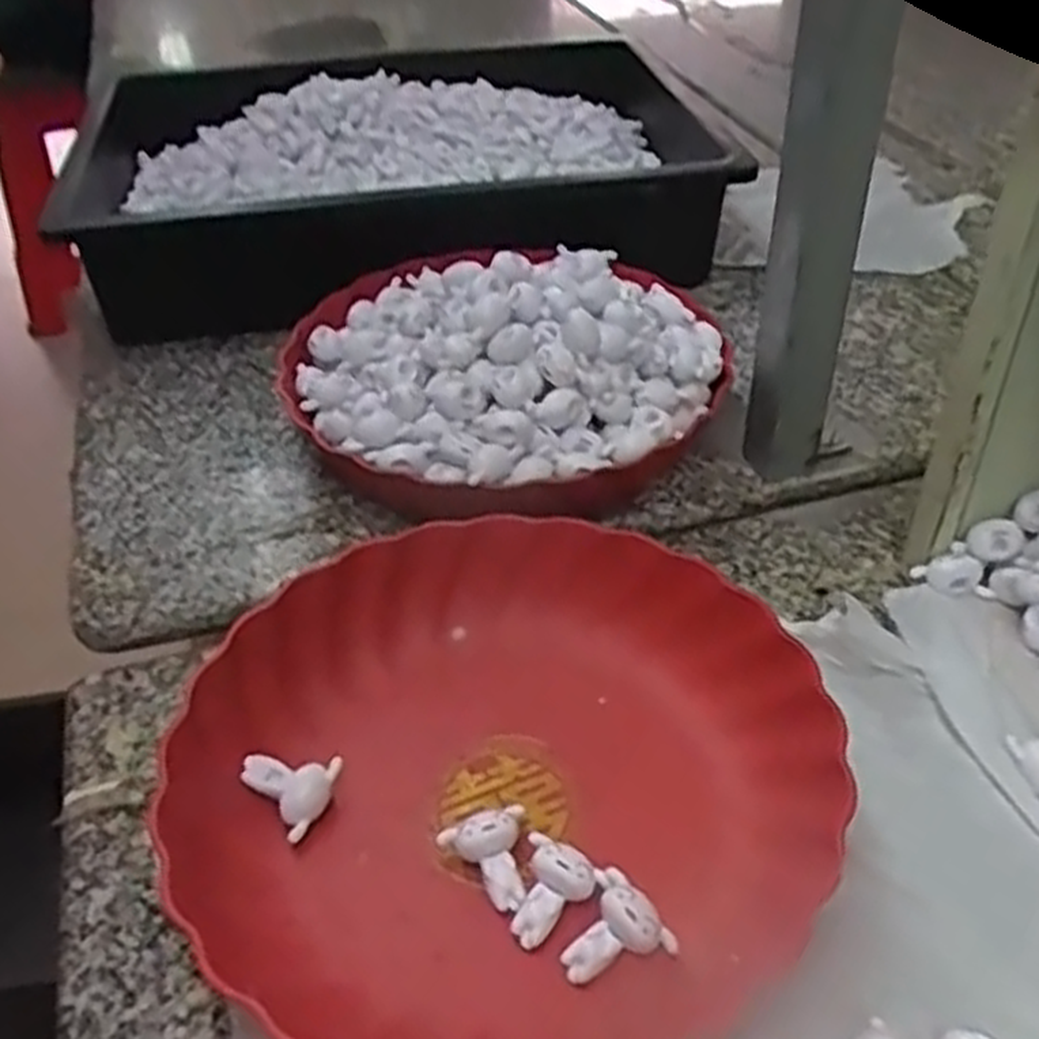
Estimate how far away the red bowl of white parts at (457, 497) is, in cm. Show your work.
Endpoints: (277, 386), (732, 381)
Actual size: about 25.4 cm
Size in pixels = sqrt((732 - 277)^2 + (386 - 381)^2) = 455 px
Focal length: about 1030 px
Depth = focal length * actual size / size in pixels = 1030 * 25.4 / 455 = 57.5 cm
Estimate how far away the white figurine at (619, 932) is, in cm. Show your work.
Endpoints: (566, 974), (677, 939)
Actual size: about 4.1 cm
Size in pixels = sqrt((677 - 566)^2 + (974 - 939)^2) = 116 px
Depth = focal length * actual size / size in pixels = 1030 * 4.1 / 116 = 36.4 cm
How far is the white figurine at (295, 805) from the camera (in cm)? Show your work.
Endpoints: (240, 773), (340, 773)
Actual size: about 4.0 cm
Size in pixels = 340 - 240 = 100 px
Depth = focal length * actual size / size in pixels = 1030 * 4.0 / 100 = 41.2 cm
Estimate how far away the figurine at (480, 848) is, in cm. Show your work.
Endpoints: (513, 804), (513, 912)
Actual size: about 4.0 cm
Size in pixels = 912 - 804 = 108 px
Depth = focal length * actual size / size in pixels = 1030 * 4.0 / 108 = 38.1 cm
